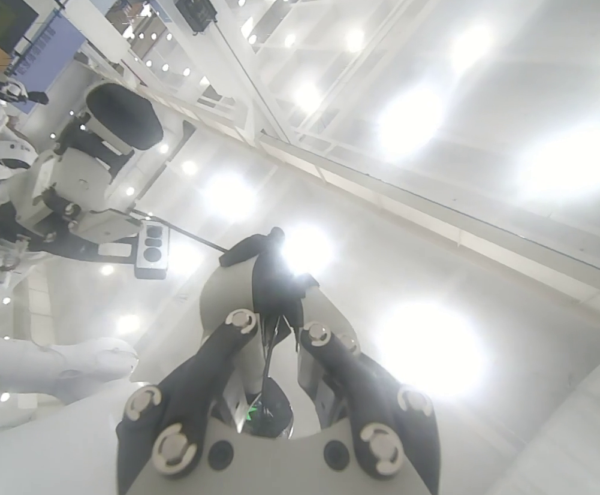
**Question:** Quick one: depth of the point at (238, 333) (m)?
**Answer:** Looking through the camera, the point at (238, 333) is about 0.09 m away.

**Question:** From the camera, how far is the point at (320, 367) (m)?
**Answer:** The point at (320, 367) lies at roughly 0.08 m from the camera.

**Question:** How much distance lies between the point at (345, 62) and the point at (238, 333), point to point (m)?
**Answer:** The Euclidean distance from the point at (345, 62) to the point at (238, 333) measures 6.23 m.

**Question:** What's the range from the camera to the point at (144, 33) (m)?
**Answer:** The point at (144, 33) is at a depth of 5.42 m.

